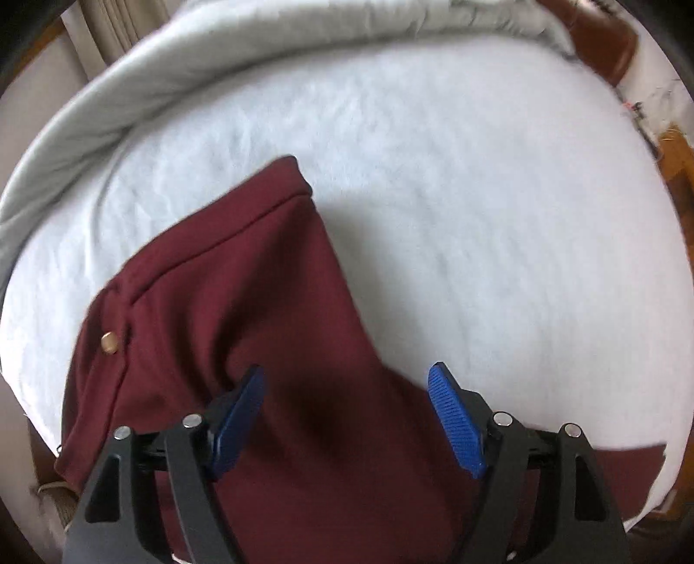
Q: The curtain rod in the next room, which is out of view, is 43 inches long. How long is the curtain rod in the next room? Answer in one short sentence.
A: The curtain rod is 43 inches long.
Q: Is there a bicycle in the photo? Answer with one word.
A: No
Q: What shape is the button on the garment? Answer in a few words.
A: Small and round
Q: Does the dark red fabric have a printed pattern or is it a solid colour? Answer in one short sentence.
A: The dark red fabric is a solid colour with no printed pattern.
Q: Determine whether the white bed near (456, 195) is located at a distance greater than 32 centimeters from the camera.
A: no
